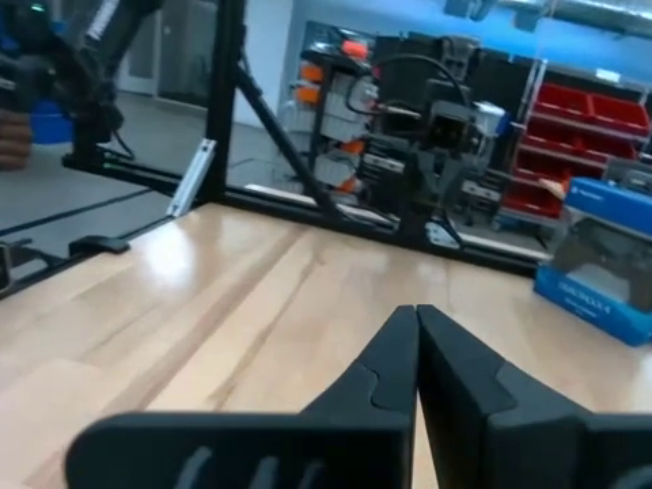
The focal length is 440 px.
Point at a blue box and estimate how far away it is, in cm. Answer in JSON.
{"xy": [629, 239], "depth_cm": 55.7}
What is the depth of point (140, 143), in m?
3.50
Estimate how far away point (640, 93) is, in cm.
341.1
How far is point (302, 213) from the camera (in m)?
0.74
